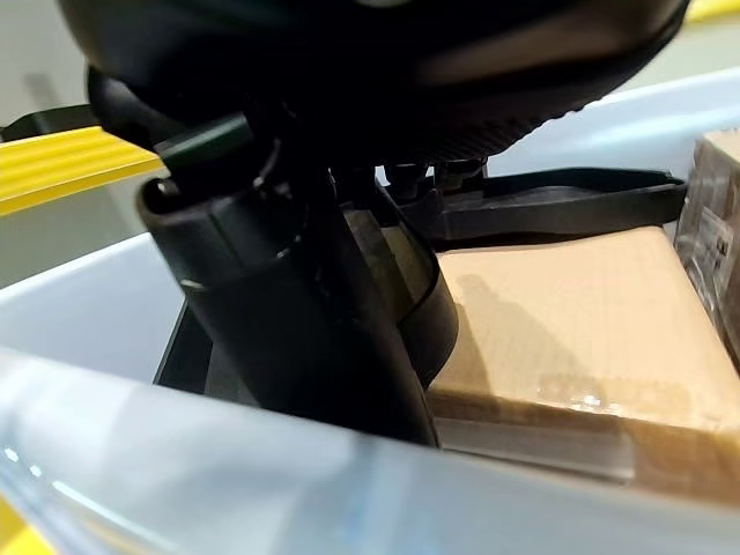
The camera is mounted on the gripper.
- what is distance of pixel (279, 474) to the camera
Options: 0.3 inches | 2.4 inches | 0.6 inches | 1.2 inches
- 2.4 inches
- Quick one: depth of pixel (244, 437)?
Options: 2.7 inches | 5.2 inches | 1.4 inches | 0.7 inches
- 2.7 inches
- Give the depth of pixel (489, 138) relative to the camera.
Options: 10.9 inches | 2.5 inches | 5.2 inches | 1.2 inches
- 2.5 inches
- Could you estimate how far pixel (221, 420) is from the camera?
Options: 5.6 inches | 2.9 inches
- 2.9 inches
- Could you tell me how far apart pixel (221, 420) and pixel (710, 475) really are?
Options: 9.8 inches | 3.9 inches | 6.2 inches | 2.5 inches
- 6.2 inches
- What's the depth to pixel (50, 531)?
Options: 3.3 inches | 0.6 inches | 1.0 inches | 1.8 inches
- 3.3 inches
